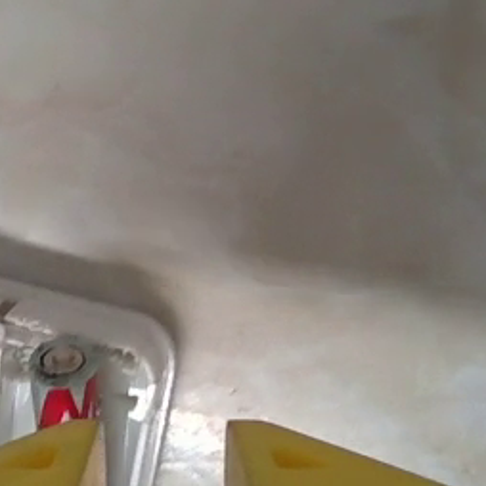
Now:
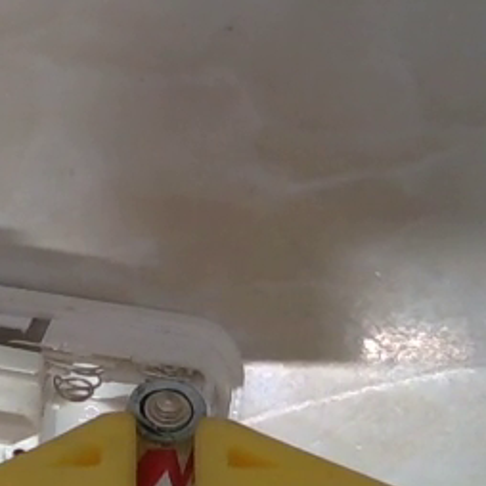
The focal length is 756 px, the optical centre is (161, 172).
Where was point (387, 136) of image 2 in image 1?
[332, 267]
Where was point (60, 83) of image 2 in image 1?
[97, 156]
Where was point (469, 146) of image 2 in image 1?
[392, 292]
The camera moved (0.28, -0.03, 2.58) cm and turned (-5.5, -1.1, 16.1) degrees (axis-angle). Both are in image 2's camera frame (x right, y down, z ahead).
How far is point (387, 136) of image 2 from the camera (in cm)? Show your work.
In image 1: (332, 267)
Lens distortion: small
Without the rotation = (332, 267) rotated by (5.5, 1.1, -16.1) degrees = (356, 142)
Parallax in x = 356 - 387 = -31 px
Pixels from centre = 356 - 161 = 195 px
Depth = (focal length * move right - pixels from centre * move ahead) / parallax = (756 * 0.28 - 195 * 2.58) / (-31) = (211.68 - 503.1) / (-31) = -291.42 / (-31) = 9.4 cm
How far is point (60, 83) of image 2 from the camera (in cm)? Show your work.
In image 1: (97, 156)
Lens distortion: small
Without the rotation = (97, 156) rotated by (5.5, 1.1, -16.1) degrees = (99, 101)
Parallax in x = 99 - 60 = 39 px
Pixels from centre = 99 - 161 = -62 px
Depth = (focal length * move right - pixels from centre * move ahead) / parallax = (756 * 0.28 - (-62) * 2.58) / 39 = (211.68 - (-159.96)) / 39 = 371.64 / 39 = 9.5 cm
